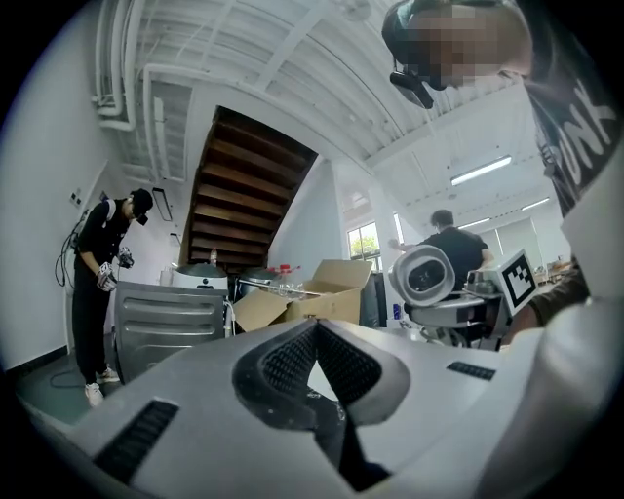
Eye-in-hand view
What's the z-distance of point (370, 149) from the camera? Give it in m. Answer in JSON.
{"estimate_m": 1.78}
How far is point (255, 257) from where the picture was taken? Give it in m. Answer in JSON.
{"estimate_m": 2.65}
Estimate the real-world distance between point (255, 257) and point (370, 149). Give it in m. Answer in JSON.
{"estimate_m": 2.61}
